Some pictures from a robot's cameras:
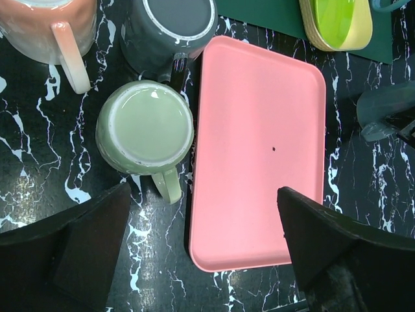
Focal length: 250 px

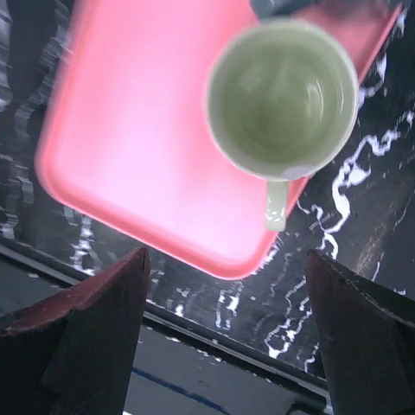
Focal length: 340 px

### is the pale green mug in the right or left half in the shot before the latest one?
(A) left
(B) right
A

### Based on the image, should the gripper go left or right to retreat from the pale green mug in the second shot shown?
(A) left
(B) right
A

